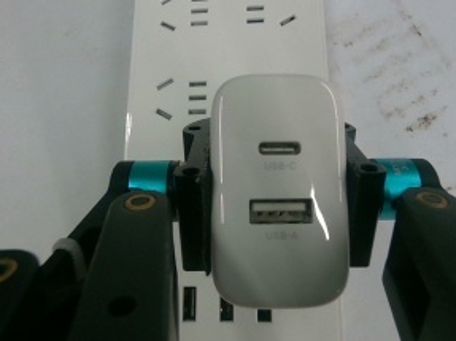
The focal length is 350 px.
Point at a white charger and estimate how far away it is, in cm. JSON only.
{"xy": [278, 232], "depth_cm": 8.6}
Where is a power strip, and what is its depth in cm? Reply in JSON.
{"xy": [224, 26], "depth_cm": 15.4}
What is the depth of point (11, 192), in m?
0.176
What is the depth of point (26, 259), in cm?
5.8
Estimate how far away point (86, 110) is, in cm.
18.3
